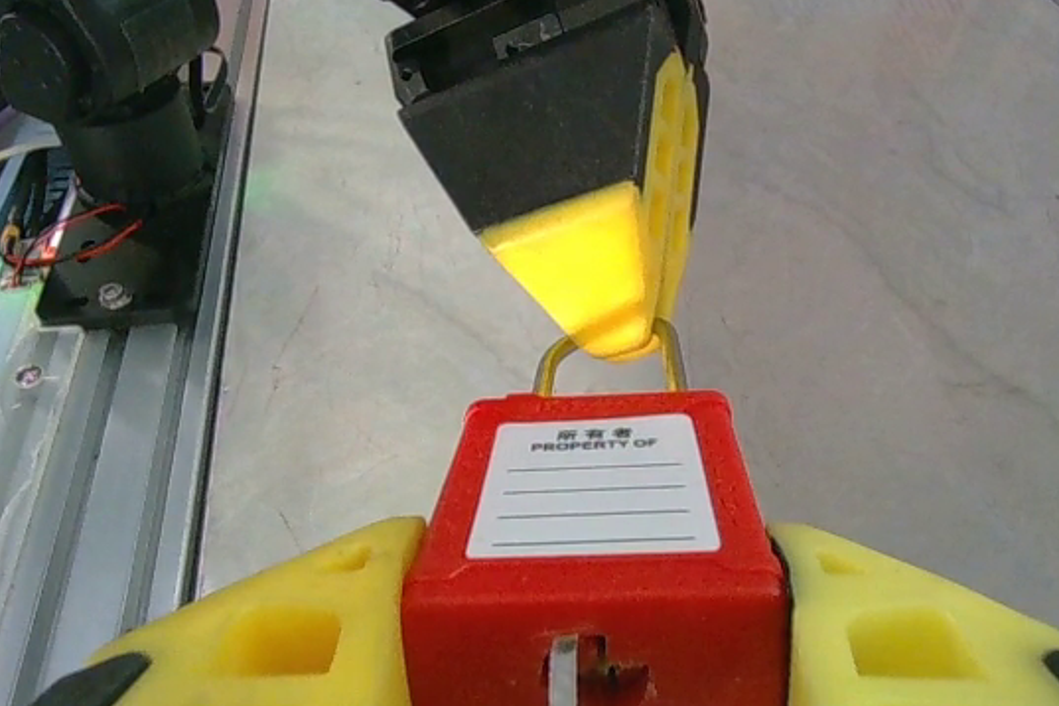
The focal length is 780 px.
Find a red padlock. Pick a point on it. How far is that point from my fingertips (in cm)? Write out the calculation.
Where the fingertips would meet: pixel (594, 573), depth ≈ 9.3 cm
Red padlock: pixel (598, 523), depth ≈ 8.1 cm
Ahead = object depth - fingertip depth = 8.1 - 9.3 = -1.2 cm
Right of the fingertips ≈ 0.0 cm
Down from the fingertips ≈ -1.0 cm
Total distance = √(ahead² + right² + down²) = √((-1.2)² + 0.0² + (-1.0)²) = 1.6 cm
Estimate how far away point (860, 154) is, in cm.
52.3
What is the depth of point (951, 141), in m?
0.545
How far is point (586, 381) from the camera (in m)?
0.373
